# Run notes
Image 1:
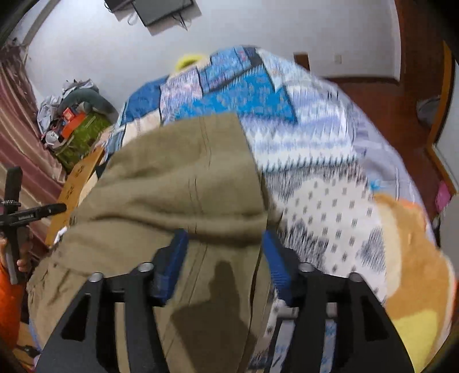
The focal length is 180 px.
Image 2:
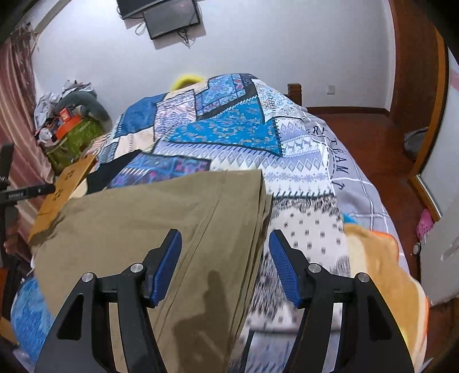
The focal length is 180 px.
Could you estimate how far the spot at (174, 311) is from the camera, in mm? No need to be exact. 140
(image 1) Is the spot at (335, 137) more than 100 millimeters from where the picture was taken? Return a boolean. True
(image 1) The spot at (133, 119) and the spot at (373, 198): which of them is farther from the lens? spot at (133, 119)
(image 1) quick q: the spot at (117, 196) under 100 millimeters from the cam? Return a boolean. False
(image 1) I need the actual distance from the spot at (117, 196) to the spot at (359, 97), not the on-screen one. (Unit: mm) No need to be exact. 1746
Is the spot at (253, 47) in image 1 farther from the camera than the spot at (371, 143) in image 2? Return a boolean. False
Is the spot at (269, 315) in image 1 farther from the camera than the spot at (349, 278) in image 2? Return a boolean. True
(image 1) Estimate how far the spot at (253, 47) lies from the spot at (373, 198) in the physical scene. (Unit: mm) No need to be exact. 597
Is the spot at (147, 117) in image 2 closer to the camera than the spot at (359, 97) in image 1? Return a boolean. True
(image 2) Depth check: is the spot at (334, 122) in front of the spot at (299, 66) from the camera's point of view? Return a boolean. False
